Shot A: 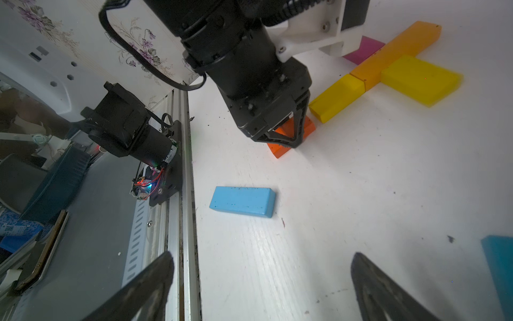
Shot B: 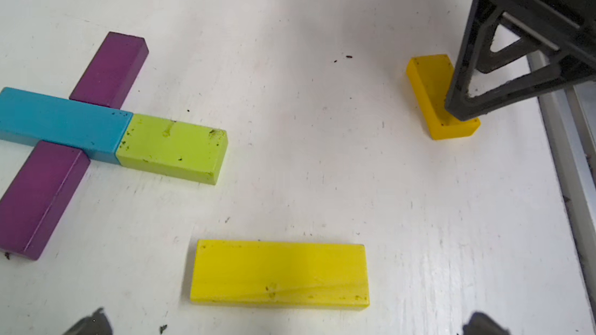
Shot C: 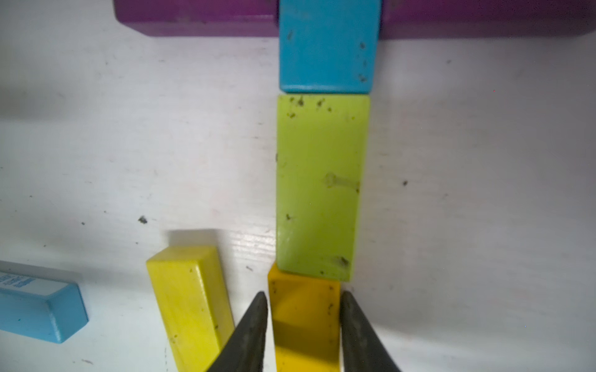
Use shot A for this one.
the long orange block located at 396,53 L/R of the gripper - Right.
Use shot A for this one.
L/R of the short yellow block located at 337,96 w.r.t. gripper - Right.
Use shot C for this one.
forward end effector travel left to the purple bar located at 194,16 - 2.2 cm.
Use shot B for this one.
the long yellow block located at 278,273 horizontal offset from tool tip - 0.4 cm to the left.
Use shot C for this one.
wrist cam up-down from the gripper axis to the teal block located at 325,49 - 9.4 cm up.
